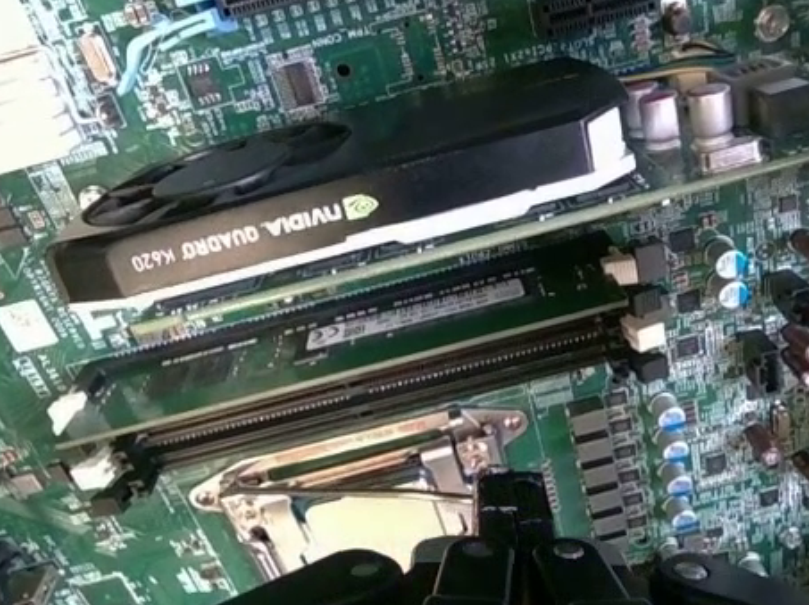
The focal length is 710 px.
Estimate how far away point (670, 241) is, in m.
0.18
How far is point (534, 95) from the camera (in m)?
0.11
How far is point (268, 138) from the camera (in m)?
0.14
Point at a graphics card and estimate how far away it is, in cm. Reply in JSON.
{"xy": [349, 191], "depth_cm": 9.8}
